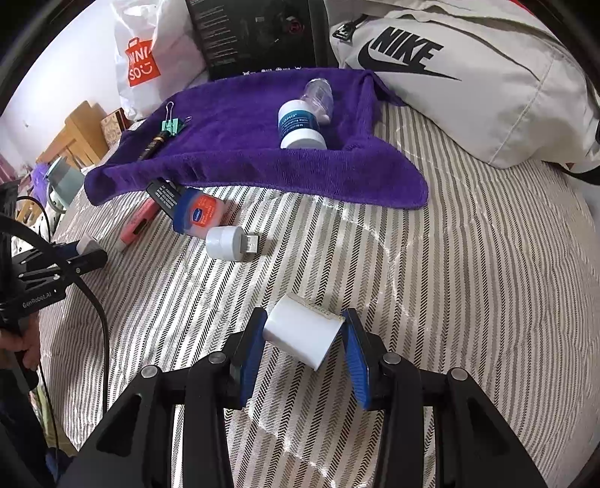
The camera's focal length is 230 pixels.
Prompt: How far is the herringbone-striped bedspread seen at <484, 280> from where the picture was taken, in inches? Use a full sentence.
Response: The herringbone-striped bedspread seen at <484, 280> lies at roughly 4.8 in from the camera.

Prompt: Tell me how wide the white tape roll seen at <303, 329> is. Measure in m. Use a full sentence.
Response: From the image, the width of the white tape roll seen at <303, 329> is estimated at 0.031 m.

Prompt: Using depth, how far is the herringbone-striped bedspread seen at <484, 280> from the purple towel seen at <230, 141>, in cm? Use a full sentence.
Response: Between the herringbone-striped bedspread seen at <484, 280> and the purple towel seen at <230, 141>, the distance is 26.8 cm.

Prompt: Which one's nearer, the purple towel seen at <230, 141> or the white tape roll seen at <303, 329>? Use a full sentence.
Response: Of the two, the purple towel seen at <230, 141> and the white tape roll seen at <303, 329>, the one nearest the camera is the white tape roll.

